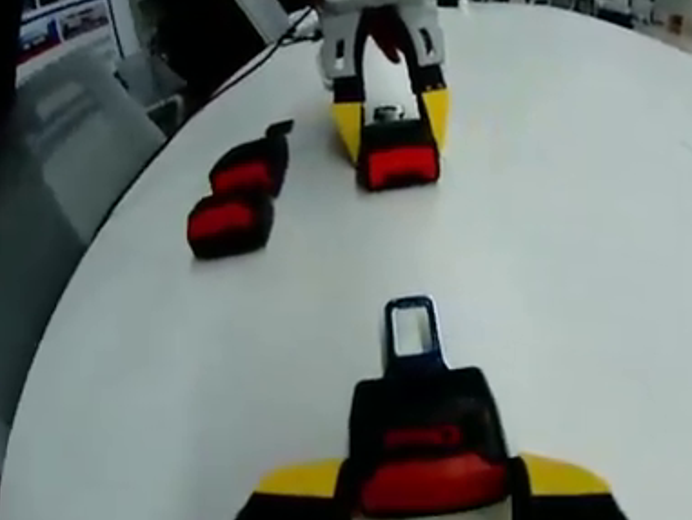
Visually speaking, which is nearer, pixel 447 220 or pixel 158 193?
pixel 447 220

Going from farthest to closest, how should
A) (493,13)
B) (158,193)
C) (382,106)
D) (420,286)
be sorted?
(493,13), (382,106), (158,193), (420,286)

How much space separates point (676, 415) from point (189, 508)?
0.20 meters

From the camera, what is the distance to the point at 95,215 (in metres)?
0.37

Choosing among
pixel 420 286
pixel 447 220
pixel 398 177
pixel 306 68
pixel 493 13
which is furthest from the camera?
pixel 493 13

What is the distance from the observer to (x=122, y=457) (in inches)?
5.58

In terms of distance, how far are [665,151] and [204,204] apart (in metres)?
0.37

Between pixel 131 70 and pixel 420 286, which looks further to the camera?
pixel 131 70

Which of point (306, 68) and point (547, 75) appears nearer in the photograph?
point (547, 75)

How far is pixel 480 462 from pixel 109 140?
0.51 m

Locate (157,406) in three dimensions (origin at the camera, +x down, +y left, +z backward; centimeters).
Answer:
(6.7, 9.5, -16.0)

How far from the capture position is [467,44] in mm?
598

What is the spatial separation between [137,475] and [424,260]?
17.7cm

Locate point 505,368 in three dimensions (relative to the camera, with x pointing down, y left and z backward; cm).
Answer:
(4.3, -6.3, -13.9)

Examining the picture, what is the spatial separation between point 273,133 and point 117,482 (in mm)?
322

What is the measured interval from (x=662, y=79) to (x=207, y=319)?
28.02 inches

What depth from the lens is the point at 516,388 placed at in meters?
0.13

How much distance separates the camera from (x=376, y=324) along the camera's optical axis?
0.558ft

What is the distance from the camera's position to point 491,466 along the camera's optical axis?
9.2cm

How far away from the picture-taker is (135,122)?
1.427ft

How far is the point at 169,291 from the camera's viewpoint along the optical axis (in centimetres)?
22.1

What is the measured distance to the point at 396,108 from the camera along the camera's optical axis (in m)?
0.35

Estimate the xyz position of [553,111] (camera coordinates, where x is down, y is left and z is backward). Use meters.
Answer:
(-0.153, -0.197, -0.319)
